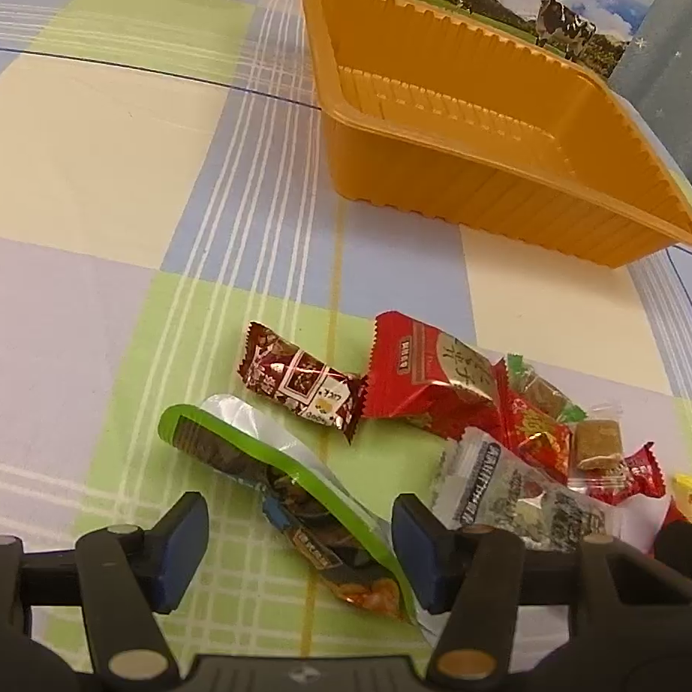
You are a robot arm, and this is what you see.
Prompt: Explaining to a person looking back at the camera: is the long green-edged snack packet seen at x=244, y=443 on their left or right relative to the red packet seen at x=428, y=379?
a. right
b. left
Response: a.

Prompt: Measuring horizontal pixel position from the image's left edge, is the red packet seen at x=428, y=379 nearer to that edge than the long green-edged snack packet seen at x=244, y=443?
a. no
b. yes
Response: a.

